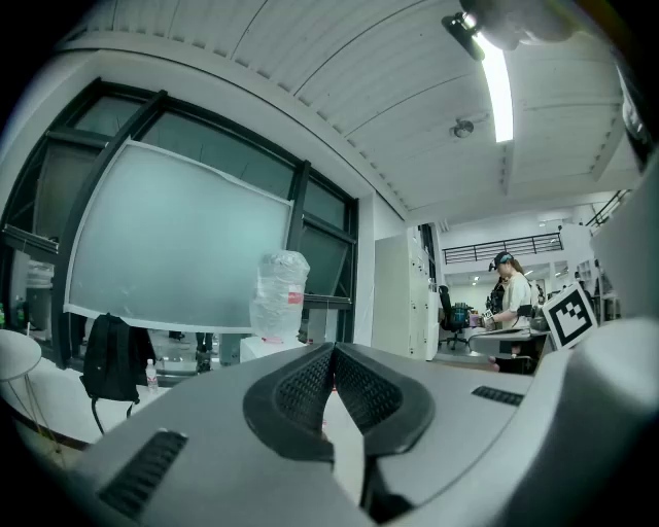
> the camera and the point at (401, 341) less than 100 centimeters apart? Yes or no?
No
